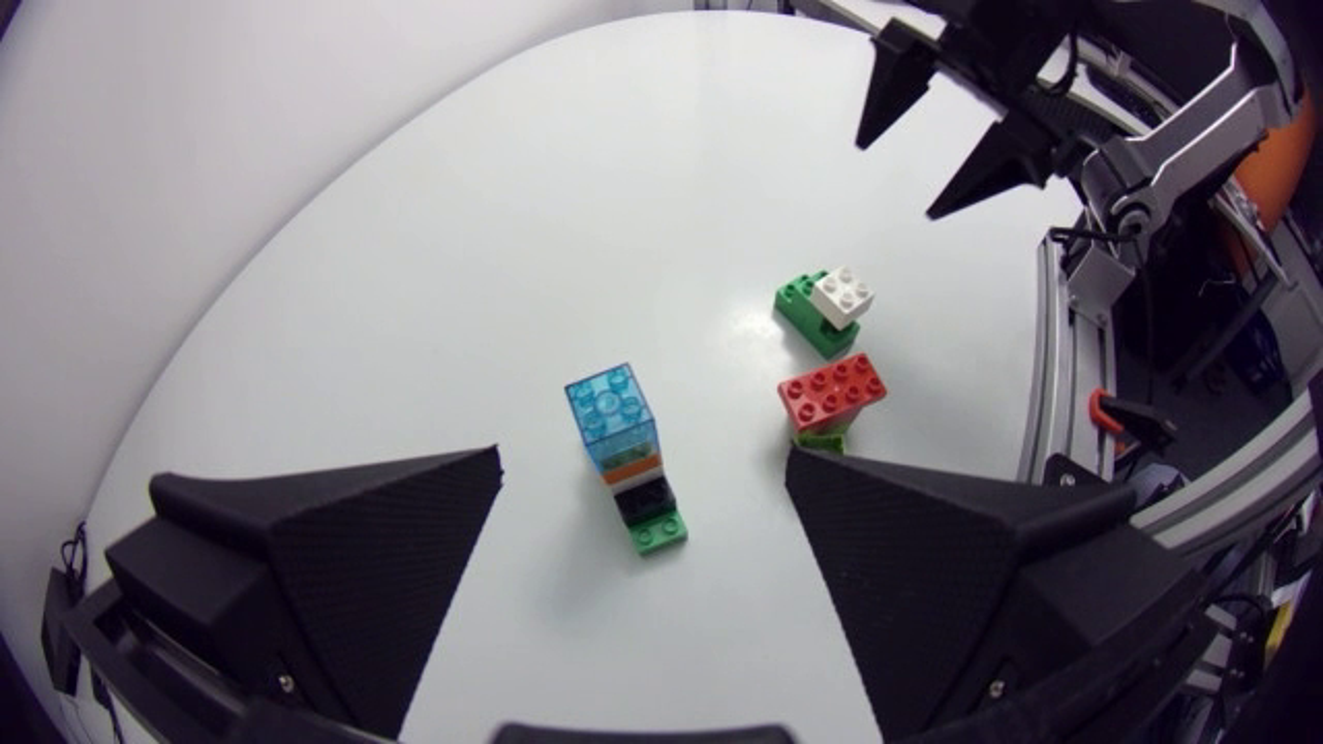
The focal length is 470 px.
In this photo, of the blue brick at <612, 414> and the small green brick at <664, 530>, the more distant one is the small green brick.
Based on the photo, the length of the blue brick at <612, 414> is estimated at 4 cm.
To grasp the blue brick at <612, 414>, the gripper must open about 3 cm.
